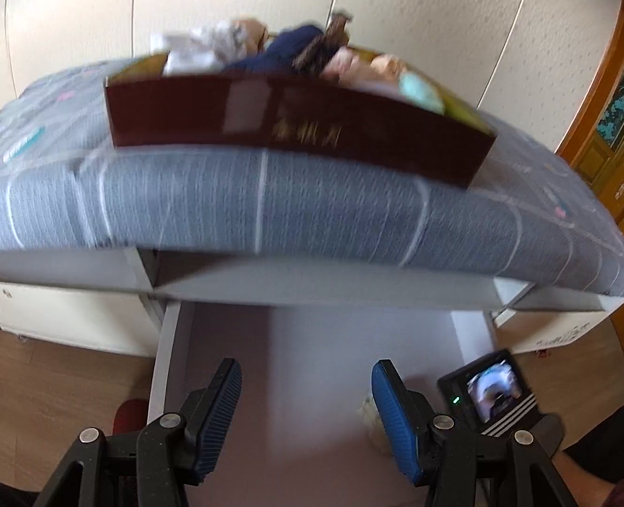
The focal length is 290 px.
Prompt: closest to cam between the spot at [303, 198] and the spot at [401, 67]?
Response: spot at [303, 198]

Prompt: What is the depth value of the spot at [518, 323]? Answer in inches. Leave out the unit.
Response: 14.5

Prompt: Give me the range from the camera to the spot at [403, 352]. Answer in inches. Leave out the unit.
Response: 14.8

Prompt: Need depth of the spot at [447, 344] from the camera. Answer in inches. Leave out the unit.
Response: 15.6

